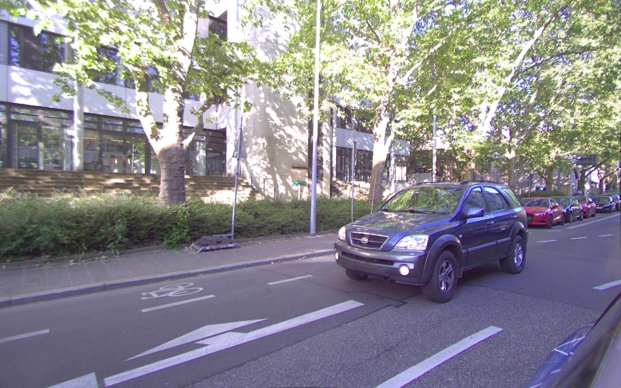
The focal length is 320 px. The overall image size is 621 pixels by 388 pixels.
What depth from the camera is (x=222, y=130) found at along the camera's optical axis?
74.3 ft

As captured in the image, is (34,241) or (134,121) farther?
(134,121)

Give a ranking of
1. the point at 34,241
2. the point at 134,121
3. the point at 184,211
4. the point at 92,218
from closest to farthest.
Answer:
the point at 34,241, the point at 92,218, the point at 184,211, the point at 134,121

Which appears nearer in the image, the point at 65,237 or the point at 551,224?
the point at 65,237

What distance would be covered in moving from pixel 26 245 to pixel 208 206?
4.35 metres

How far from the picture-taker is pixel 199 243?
8.00 m

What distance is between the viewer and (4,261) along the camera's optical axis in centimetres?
597

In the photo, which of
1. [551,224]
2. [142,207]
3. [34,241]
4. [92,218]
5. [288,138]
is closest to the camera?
[34,241]

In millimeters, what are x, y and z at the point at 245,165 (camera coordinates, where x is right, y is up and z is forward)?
(-3649, 1445, 19200)

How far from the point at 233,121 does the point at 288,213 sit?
9.84m

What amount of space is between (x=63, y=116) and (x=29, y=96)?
124 inches

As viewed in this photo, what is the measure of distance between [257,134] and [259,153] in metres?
1.06

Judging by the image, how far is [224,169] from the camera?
2279 centimetres

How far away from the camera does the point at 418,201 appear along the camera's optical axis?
22.5ft

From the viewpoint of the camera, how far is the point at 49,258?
6311 mm

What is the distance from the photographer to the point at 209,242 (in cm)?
784

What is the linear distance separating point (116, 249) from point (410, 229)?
6.23 meters

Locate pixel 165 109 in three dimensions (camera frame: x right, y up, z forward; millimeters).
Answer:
(-3731, 2073, 8514)

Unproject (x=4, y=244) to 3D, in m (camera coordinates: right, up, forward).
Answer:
(-5.66, -0.98, 6.02)

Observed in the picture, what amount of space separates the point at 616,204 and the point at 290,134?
2863cm

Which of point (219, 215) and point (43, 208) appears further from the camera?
point (219, 215)

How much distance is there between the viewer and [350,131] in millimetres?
30835

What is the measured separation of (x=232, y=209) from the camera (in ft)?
31.5
